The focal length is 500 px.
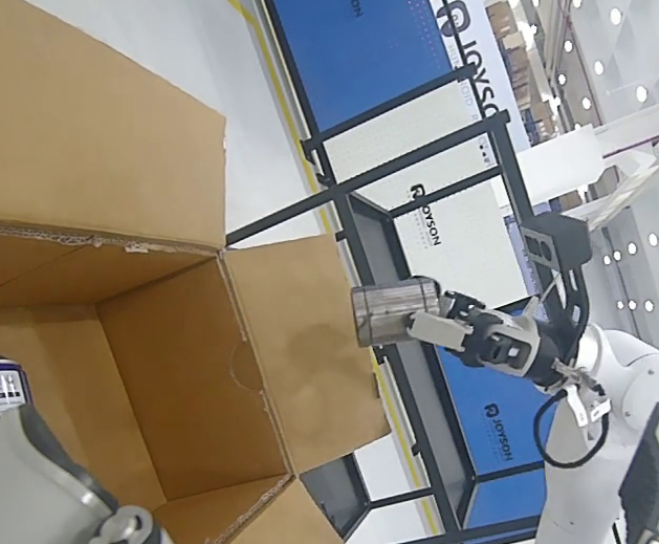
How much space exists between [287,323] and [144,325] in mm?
144

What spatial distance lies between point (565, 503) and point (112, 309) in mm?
526

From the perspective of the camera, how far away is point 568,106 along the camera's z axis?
5.377m

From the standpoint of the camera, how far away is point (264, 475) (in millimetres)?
486

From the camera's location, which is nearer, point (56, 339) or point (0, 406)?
point (0, 406)

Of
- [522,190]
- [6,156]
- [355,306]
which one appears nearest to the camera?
[6,156]

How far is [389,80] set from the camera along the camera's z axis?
3.403 m

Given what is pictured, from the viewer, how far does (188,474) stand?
51.7cm

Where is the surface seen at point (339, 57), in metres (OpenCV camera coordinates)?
(0.081, -1.330, 3.513)

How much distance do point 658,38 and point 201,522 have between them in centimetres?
584.1

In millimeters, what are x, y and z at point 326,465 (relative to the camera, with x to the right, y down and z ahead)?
(-17, 525, 1323)

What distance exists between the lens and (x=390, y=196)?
3.403 metres

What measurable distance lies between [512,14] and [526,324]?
5.916 meters

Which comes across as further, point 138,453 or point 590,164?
point 590,164

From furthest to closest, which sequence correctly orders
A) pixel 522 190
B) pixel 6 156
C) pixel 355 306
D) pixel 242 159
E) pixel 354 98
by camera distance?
1. pixel 354 98
2. pixel 242 159
3. pixel 522 190
4. pixel 355 306
5. pixel 6 156

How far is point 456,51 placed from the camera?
3.313 meters

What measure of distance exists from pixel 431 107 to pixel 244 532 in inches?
128.95

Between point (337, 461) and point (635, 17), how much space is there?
5409mm

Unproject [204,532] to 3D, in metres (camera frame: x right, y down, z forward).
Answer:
(-0.100, 0.200, 0.373)

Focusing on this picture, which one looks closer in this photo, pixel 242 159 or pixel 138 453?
pixel 138 453

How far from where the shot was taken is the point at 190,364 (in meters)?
0.518

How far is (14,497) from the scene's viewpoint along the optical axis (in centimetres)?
8.0

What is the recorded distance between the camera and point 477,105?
3266mm
